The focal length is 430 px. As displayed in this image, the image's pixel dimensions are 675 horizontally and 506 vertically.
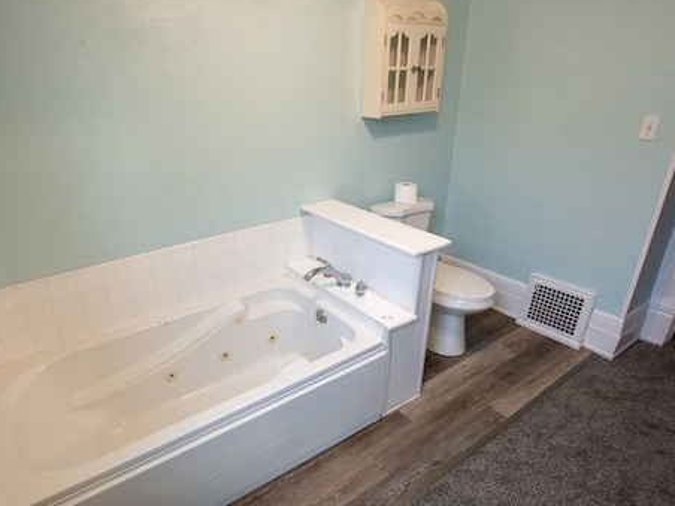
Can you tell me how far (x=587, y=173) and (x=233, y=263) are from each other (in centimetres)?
183

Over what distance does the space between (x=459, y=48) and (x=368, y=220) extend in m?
1.27

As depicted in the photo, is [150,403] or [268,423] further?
[150,403]

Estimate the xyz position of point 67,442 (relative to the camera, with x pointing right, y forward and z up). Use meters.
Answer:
(-1.02, 1.47, -0.72)

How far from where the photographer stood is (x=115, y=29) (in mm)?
1467

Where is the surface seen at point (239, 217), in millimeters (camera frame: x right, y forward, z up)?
(-476, 2015, 169)

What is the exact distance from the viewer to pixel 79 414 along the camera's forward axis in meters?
1.59

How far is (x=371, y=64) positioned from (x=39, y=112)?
1.45 m

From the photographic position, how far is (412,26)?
2145 millimetres

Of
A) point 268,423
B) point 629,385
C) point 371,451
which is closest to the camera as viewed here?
point 268,423

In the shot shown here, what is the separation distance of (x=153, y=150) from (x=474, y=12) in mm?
1944

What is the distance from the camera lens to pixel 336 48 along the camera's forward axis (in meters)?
2.07

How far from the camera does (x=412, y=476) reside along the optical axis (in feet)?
5.45

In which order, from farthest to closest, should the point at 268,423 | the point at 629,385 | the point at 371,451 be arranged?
the point at 629,385 → the point at 371,451 → the point at 268,423

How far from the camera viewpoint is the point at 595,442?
1873 mm

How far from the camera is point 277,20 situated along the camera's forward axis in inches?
72.4

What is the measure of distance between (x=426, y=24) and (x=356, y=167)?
748mm

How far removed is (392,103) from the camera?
2228 mm

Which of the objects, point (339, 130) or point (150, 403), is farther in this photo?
point (339, 130)

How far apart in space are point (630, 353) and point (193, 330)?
2.32 metres

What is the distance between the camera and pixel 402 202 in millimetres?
2496

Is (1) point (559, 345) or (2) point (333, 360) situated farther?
(1) point (559, 345)

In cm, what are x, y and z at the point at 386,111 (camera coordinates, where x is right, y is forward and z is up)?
(23, 220, 70)
